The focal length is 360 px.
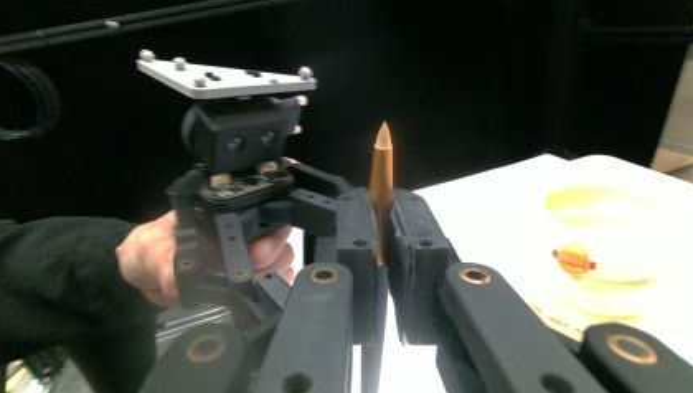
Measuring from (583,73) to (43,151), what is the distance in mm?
1786

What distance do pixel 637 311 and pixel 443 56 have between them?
44.36 inches

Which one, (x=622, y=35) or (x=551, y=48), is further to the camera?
(x=551, y=48)

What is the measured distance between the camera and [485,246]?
407mm

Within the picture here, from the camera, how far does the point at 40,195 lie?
105.1cm

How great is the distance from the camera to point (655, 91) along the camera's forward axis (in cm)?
113.3

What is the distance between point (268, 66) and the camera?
1114mm

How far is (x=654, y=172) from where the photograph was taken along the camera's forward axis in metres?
0.52

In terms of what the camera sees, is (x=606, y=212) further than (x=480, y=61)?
No

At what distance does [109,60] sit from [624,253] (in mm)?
1207

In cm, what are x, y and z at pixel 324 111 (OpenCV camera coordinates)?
(-7.3, -27.8, 117.3)

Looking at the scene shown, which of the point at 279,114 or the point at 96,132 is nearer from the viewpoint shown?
the point at 279,114

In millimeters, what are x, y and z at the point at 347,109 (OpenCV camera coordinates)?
(3, -288, 1191)

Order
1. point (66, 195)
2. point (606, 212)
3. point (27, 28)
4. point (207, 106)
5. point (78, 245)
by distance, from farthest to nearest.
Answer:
point (66, 195) > point (27, 28) > point (606, 212) > point (78, 245) > point (207, 106)

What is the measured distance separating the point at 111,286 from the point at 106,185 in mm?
1025

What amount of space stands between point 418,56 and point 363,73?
0.648 feet

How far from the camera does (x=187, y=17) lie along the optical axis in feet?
3.26

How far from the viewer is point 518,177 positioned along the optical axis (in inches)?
21.26

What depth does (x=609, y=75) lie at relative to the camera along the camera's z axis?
1.23m

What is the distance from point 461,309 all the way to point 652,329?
30.4 cm

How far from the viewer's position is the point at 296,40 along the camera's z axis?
111.0 centimetres

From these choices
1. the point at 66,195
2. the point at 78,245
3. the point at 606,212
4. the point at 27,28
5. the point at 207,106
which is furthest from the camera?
the point at 66,195

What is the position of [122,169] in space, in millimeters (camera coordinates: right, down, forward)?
(-689, -84, 1097)
